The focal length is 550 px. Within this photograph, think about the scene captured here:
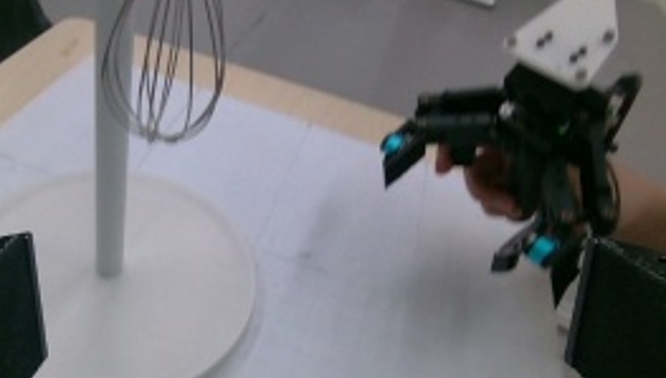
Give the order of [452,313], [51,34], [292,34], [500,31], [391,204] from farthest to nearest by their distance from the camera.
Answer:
[500,31] > [292,34] > [51,34] > [391,204] > [452,313]

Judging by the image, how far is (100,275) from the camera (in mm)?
357

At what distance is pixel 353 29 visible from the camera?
2.268 metres

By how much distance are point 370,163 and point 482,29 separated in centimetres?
223.0

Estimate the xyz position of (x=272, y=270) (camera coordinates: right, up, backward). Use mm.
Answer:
(-48, -63, -424)

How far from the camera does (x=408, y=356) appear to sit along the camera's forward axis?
400mm

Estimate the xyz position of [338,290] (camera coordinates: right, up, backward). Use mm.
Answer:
(3, -79, -429)

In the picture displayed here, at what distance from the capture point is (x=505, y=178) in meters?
0.415

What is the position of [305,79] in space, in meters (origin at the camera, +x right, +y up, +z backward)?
(-0.100, 0.361, -1.872)

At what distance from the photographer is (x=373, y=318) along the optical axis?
417 mm

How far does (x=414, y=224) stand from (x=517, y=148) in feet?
0.493

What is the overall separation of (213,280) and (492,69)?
2104 mm

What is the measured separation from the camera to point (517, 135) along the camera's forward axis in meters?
0.381

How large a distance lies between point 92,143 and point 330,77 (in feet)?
4.961

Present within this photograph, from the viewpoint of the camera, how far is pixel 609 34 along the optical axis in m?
0.344

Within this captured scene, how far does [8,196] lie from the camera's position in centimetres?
39.3

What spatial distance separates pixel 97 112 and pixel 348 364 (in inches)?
9.14

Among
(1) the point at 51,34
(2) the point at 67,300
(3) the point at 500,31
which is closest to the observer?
(2) the point at 67,300

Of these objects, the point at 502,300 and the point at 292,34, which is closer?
the point at 502,300

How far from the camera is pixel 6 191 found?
15.78 inches

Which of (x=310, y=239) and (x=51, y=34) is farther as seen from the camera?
(x=51, y=34)

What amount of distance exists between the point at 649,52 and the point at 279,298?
9.917ft
